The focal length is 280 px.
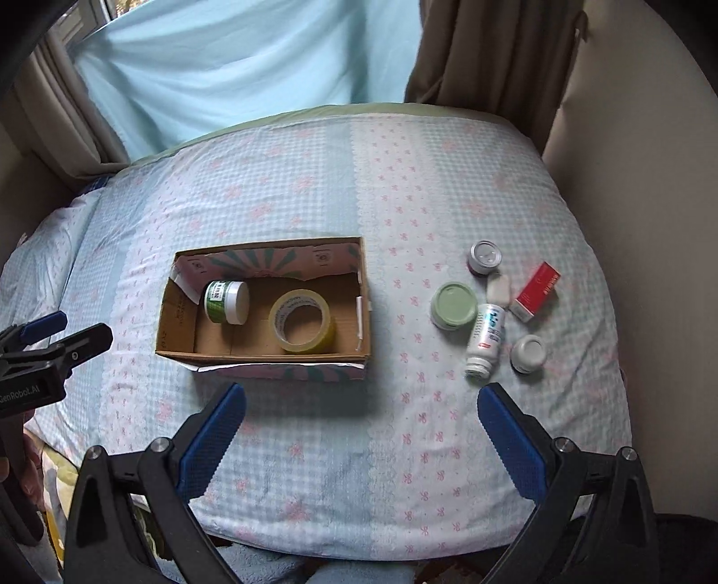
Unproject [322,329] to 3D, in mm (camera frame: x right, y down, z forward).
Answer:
(-51, 30, 381)

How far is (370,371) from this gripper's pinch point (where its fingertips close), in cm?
27.4

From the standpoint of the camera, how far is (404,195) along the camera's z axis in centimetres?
50.6

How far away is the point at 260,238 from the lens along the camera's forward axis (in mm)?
490

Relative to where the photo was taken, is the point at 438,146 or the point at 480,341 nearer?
the point at 480,341

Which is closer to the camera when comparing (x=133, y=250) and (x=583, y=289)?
(x=583, y=289)

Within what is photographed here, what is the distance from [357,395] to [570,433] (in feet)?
1.20

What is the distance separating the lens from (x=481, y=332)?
36.9 centimetres

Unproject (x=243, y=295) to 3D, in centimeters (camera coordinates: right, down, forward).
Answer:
(-18.2, -1.8, 40.5)

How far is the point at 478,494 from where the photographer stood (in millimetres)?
305

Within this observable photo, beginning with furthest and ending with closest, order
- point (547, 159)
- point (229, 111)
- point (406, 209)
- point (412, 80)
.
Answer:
point (229, 111) → point (547, 159) → point (412, 80) → point (406, 209)

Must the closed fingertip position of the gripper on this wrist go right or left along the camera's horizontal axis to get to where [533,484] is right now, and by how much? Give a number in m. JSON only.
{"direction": "right", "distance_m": 0.053}

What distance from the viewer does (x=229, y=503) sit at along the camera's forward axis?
0.32 metres

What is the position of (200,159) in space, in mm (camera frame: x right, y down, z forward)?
(-453, -423, 607)

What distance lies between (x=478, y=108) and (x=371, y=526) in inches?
42.51

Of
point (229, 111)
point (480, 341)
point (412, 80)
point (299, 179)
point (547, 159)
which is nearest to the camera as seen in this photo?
point (480, 341)

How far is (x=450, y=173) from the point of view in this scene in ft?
1.72

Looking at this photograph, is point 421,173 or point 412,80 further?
point 412,80

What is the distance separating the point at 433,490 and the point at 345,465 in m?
0.13

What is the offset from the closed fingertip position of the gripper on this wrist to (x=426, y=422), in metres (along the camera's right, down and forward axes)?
(0.096, 0.129, 0.232)

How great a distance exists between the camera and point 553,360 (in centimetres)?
37.1

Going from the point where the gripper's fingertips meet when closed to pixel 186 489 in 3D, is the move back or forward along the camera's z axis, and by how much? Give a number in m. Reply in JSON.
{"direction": "back", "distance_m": 0.073}

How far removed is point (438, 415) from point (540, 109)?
91.6 cm

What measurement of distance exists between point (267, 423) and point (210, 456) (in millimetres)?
330

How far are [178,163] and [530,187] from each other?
967 mm

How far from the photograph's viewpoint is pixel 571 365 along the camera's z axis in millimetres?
360

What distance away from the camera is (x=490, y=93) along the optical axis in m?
0.59
